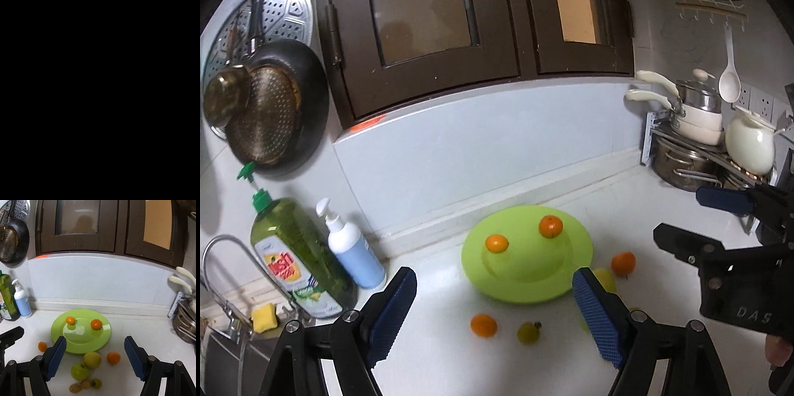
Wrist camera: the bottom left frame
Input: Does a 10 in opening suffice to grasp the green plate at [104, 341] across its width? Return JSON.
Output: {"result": true}
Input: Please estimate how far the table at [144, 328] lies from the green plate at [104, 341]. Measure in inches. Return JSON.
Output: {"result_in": 8.0}
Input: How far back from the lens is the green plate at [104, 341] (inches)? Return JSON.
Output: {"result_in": 12.9}
